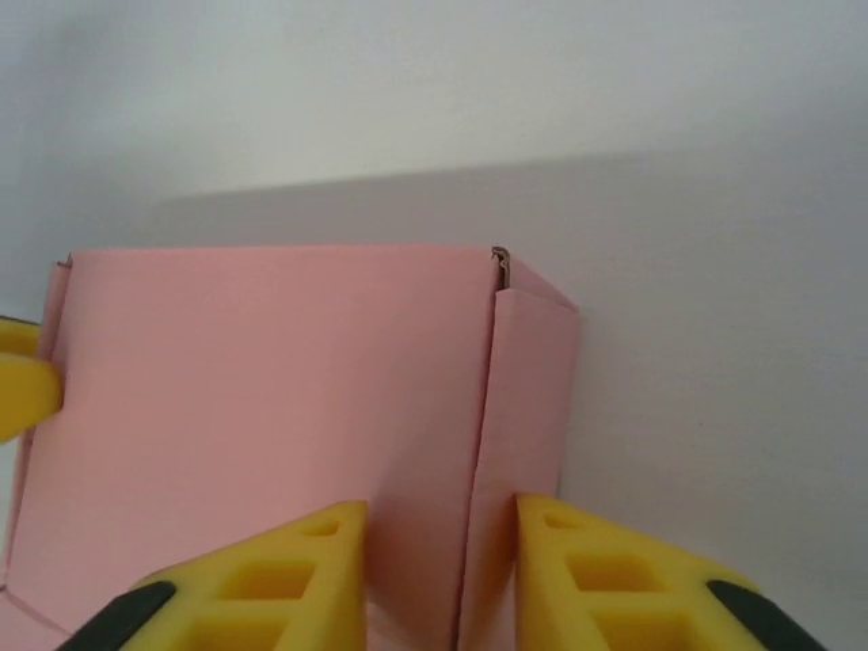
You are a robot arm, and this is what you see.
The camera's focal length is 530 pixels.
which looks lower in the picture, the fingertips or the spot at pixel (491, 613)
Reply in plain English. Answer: In the picture, the spot at pixel (491, 613) appears lower than the fingertips.
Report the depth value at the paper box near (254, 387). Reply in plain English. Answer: Seen from the camera, the paper box lies at a depth of 4.3 inches.
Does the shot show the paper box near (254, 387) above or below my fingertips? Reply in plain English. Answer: The paper box near (254, 387) appears above the fingertips in the shot.
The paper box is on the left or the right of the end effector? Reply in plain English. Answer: To line up with the paper box, the gripper must shift left.
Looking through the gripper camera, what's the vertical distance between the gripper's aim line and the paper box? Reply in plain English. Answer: The gripper-frame vertical offset from the gripper line to the paper box comes out to 0.5 inches up.
